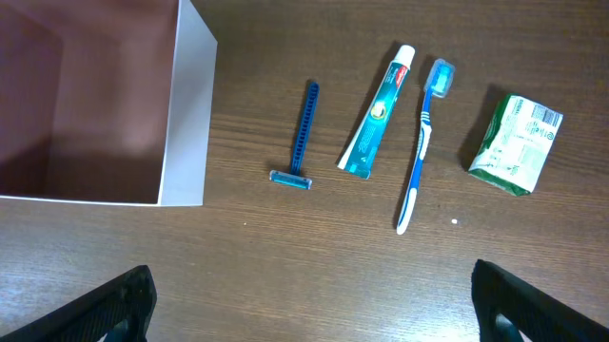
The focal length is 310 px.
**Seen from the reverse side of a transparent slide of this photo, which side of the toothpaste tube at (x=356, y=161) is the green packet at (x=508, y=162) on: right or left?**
left

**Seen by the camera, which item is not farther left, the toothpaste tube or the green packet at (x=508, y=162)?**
the green packet

